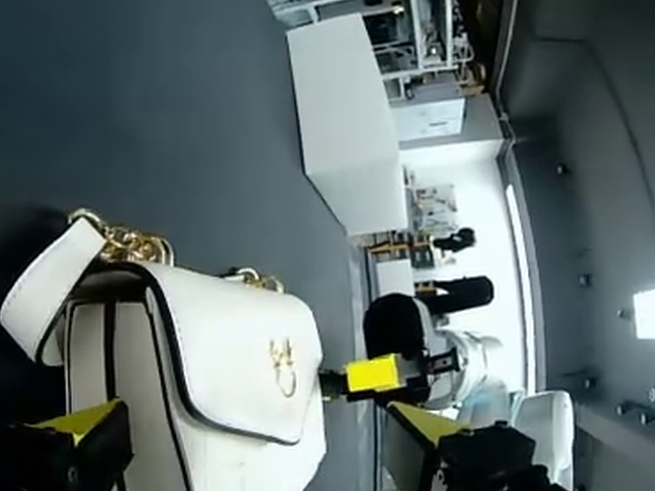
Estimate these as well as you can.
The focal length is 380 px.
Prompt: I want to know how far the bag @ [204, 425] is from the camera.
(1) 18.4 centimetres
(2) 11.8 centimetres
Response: (2) 11.8 centimetres

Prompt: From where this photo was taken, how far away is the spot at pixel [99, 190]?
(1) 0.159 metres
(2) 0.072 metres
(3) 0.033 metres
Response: (1) 0.159 metres

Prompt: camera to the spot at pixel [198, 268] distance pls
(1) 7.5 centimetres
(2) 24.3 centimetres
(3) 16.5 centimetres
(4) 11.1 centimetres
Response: (2) 24.3 centimetres

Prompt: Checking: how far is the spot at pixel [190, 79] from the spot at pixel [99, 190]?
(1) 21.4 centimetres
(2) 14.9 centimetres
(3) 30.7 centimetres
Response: (2) 14.9 centimetres

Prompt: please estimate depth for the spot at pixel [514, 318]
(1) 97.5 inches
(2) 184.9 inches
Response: (2) 184.9 inches

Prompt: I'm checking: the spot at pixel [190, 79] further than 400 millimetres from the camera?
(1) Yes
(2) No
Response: (2) No

